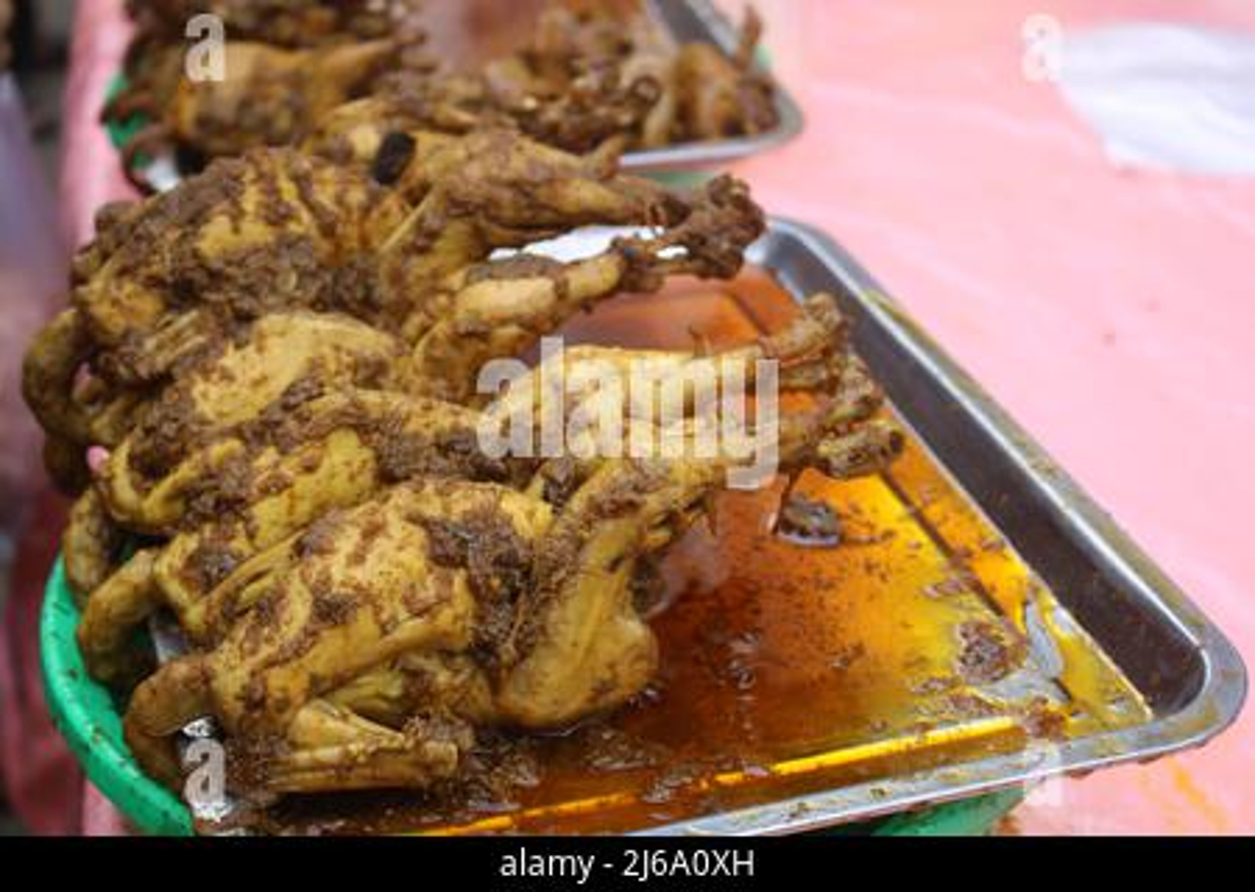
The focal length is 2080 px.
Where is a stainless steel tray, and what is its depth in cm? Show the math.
Pixel: (1038, 539)
Opposite edges: (787, 221), (1111, 762)
Size in pixels = sqrt((1111 - 787)^2 + (762 - 221)^2) = 631 px
True size: about 26.6 cm
Distance from the camera = focal length * true size / size in pixels = 2080 * 26.6 / 631 = 87.7 cm
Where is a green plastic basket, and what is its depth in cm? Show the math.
Pixel: (174, 820)
Opposite edges: (48, 703), (985, 829)
Size in pixels = sqrt((985 - 48)^2 + (829 - 703)^2) = 945 px
True size: about 37.0 cm
Distance from the camera = focal length * true size / size in pixels = 2080 * 37.0 / 945 = 81.4 cm
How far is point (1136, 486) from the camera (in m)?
0.980
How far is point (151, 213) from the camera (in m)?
0.901
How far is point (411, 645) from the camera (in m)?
0.766
